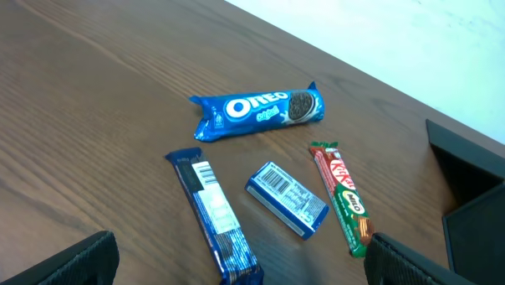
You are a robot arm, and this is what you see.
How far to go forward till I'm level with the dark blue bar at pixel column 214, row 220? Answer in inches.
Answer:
4.1 inches
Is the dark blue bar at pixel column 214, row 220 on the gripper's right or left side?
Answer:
left
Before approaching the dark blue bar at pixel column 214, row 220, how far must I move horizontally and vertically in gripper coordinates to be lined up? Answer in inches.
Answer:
left: 0.8 inches; down: 3.0 inches
